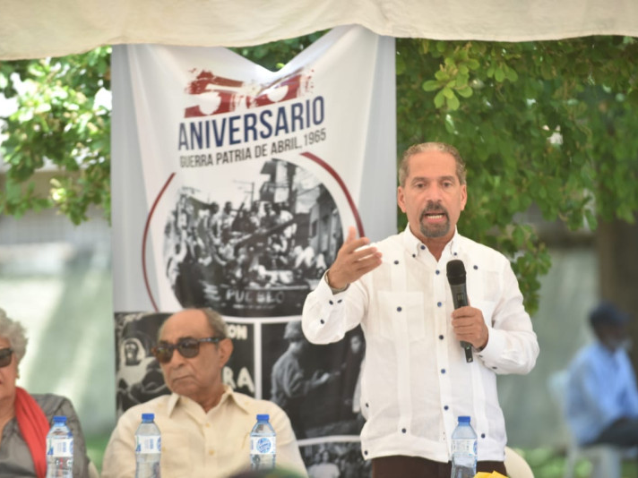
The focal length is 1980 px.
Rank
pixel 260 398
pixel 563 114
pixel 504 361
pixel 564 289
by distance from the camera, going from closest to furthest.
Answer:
pixel 504 361, pixel 260 398, pixel 563 114, pixel 564 289

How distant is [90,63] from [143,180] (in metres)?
2.39

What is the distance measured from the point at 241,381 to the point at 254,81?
1436 mm

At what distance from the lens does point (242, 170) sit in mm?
9424

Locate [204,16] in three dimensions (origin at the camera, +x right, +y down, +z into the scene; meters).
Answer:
(-0.53, -1.03, 9.13)

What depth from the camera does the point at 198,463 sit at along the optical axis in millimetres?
8830

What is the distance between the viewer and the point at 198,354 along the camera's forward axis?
9127 millimetres

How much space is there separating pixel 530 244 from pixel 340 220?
10.5ft

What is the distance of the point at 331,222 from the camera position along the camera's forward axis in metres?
9.33

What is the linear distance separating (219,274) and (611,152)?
5.50 meters

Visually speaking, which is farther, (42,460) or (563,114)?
(563,114)

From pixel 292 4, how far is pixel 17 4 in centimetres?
128

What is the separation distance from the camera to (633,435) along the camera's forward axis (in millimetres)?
15988

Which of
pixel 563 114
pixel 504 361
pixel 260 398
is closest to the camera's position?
pixel 504 361

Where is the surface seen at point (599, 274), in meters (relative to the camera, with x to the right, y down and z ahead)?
(2.79, 0.35, 19.65)

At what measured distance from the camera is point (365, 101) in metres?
9.28

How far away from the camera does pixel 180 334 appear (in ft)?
30.2

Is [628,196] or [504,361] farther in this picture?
[628,196]

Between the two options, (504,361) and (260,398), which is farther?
(260,398)

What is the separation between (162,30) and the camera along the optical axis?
361 inches

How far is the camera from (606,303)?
58.6 ft

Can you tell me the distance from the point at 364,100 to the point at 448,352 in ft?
5.69

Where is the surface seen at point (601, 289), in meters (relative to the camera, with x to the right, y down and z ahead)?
(2.79, 0.50, 19.55)
